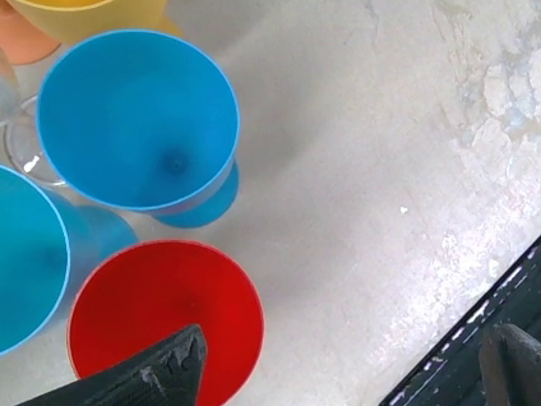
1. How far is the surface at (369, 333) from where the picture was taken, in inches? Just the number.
16.5
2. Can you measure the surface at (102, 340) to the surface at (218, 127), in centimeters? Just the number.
12.4
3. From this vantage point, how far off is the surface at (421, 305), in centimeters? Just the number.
42.2
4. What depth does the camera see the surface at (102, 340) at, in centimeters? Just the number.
28.4
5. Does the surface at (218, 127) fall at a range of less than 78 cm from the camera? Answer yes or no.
yes
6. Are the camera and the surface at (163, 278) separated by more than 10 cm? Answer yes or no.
yes
